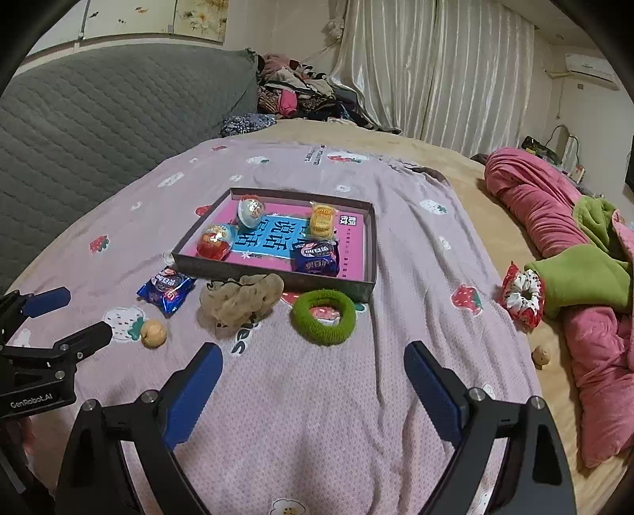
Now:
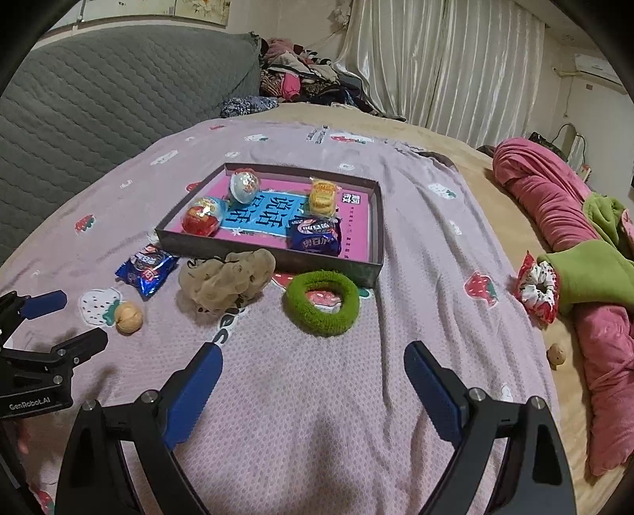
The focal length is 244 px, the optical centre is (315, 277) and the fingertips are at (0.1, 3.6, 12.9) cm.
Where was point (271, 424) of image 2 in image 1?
[284, 418]
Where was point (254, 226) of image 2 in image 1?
[262, 249]
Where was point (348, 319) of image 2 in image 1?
[346, 330]
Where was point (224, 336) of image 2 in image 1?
[241, 348]
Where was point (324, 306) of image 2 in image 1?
[325, 320]
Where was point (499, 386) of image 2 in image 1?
[481, 384]
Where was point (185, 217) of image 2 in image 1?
[199, 243]
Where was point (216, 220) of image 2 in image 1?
[228, 245]
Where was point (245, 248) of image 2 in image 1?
[255, 271]
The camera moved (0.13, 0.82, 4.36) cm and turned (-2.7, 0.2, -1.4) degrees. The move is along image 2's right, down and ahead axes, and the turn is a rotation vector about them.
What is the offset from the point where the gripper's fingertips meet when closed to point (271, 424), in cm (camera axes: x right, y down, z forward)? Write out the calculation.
Match in image 1: (284, 418)
Lens distortion: significant, but it mostly cancels in the depth
Without the rotation = (284, 418) rotated by (2.7, -0.2, 1.4) degrees = (281, 402)
Shift in y = 402 - 424 = -22 px
Pixels from centre = 402 - 277 = 125 px
Depth = (focal length * move down - pixels from centre * move ahead) / shift = (244 * 0.82 - 125 * 4.36) / (-22) = (200.08 - 545) / (-22) = -344.92 / (-22) = 15.7 cm
Right of the camera ≈ -3.3 cm
Down from the camera ≈ 11.0 cm
From the fingertips = (right, down, depth) - fingertips = (-3.3, 11.0, 15.7) - (0.1, 3.6, 12.9) = (-3.4, 7.4, 2.8) cm
Between the fingers? no
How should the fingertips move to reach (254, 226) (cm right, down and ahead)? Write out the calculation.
Match in image 1: (262, 249)
Lens distortion: too large to triangulate
Depth by eye ≈ 33.7 cm
Right of the camera ≈ -8.6 cm
Down from the camera ≈ -7.3 cm
From the fingertips = (right, down, depth) - fingertips = (-8.6, -7.3, 33.7) - (0.1, 3.6, 12.9) = (-8.7, -10.9, 20.8) cm
Between the fingers? no
